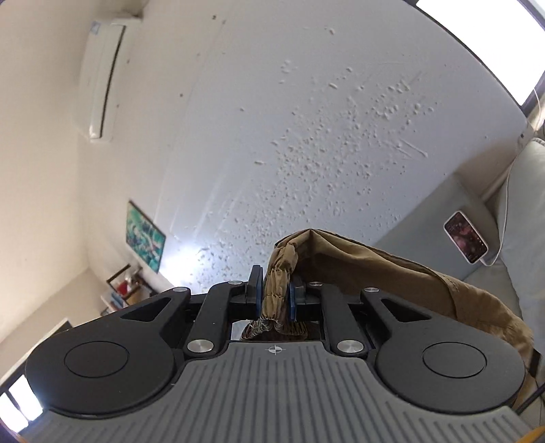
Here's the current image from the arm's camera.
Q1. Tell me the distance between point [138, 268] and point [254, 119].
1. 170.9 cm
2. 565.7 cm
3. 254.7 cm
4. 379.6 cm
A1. 1

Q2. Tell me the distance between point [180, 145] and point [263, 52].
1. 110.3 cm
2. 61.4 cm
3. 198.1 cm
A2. 2

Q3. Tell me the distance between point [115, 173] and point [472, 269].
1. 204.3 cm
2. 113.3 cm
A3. 1

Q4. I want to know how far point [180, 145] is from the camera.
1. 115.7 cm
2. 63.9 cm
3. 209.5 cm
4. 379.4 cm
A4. 1

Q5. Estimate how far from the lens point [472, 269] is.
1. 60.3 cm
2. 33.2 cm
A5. 1

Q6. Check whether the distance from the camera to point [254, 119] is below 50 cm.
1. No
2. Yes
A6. 1

